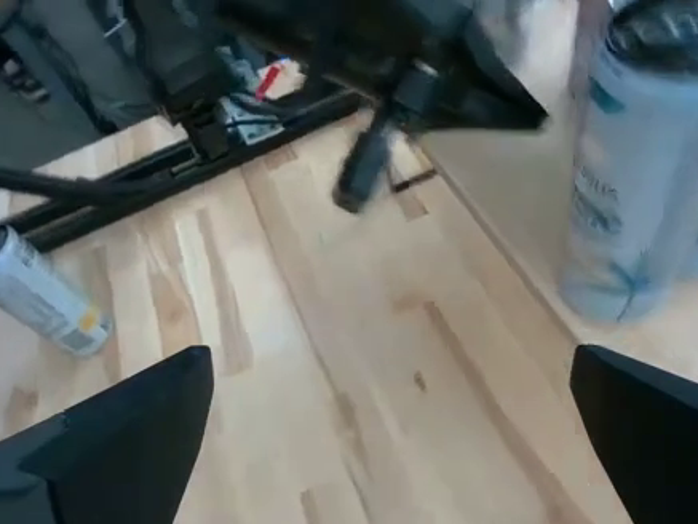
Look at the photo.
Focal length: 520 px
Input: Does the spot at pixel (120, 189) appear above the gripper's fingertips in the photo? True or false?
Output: true
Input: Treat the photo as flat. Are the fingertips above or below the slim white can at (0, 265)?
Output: below
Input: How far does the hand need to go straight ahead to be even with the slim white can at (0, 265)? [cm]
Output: 30.7
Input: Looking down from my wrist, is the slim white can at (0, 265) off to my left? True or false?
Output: true
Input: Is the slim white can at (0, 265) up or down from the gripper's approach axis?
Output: down
